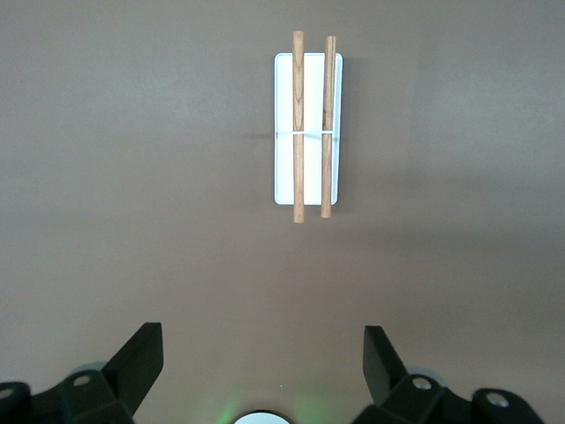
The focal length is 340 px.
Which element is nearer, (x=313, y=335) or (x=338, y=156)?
(x=338, y=156)

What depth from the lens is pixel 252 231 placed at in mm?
607

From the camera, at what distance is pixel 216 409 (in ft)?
2.286

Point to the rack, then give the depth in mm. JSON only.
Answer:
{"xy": [311, 107], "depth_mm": 534}

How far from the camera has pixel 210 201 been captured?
0.597m

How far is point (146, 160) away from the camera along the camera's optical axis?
58.3 cm

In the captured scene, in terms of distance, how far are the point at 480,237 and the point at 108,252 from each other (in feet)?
2.193

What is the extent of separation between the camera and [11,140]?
58.2 cm

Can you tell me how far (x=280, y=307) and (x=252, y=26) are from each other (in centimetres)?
48.1

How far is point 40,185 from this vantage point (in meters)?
0.599

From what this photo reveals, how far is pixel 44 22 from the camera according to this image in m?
0.537

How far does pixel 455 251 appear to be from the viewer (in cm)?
60.2

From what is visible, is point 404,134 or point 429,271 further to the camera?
point 429,271

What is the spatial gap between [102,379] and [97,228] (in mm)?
583

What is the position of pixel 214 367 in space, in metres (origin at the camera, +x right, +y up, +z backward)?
(-0.139, -0.299, -0.673)

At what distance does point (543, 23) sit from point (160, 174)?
2.128 ft

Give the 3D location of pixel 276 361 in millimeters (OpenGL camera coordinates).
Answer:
(-17, -285, -666)
